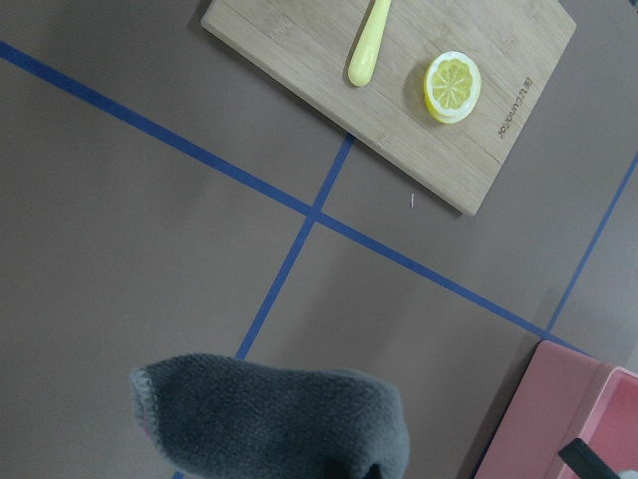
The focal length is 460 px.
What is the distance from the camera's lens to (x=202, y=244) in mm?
398

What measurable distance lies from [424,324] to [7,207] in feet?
1.352

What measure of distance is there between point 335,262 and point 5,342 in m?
0.282

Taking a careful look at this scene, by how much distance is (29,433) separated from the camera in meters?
0.372

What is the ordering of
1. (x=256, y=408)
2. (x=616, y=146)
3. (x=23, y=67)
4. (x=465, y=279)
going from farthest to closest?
(x=616, y=146)
(x=465, y=279)
(x=23, y=67)
(x=256, y=408)

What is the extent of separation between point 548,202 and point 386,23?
310 millimetres

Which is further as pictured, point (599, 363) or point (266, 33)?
point (599, 363)

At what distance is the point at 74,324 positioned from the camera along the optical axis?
368 mm

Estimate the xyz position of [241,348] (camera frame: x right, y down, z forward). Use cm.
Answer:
(-7.3, 10.0, 43.6)

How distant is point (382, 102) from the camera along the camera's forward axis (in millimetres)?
422

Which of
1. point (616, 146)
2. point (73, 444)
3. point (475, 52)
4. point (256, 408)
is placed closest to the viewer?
point (256, 408)

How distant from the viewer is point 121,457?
40.9cm

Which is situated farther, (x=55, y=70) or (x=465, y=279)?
(x=465, y=279)

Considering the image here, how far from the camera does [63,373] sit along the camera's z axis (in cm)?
37.3

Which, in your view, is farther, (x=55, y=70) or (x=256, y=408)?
(x=55, y=70)

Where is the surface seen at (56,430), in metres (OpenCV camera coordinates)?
(-0.217, 0.155, 0.380)

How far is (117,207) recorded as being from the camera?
0.362 meters

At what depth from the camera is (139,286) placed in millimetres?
383

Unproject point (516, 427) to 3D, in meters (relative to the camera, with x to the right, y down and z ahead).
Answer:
(0.255, 0.239, 0.597)

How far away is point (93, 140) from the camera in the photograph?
13.58 inches

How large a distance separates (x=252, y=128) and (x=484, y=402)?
18.02 inches

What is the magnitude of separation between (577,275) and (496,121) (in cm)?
27.4
